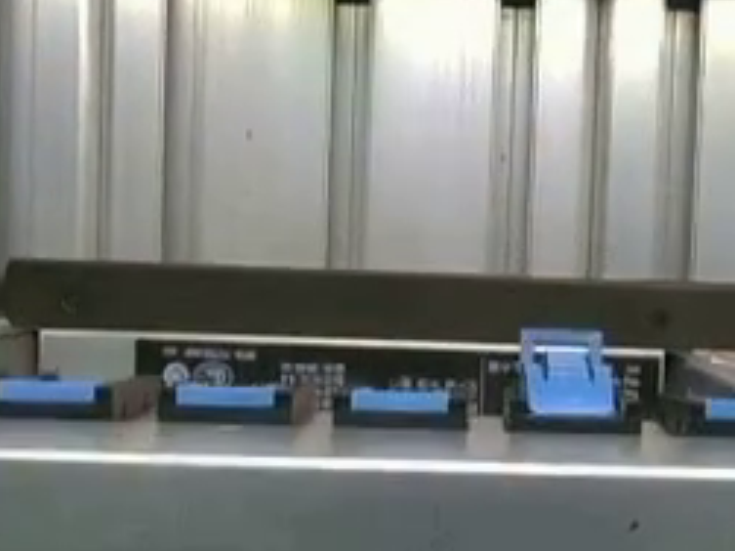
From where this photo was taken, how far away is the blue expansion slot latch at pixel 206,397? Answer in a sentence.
Looking through the camera, the blue expansion slot latch at pixel 206,397 is about 131 mm away.
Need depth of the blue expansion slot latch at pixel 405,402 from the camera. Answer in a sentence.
The distance between the lens and the blue expansion slot latch at pixel 405,402 is 132 mm.
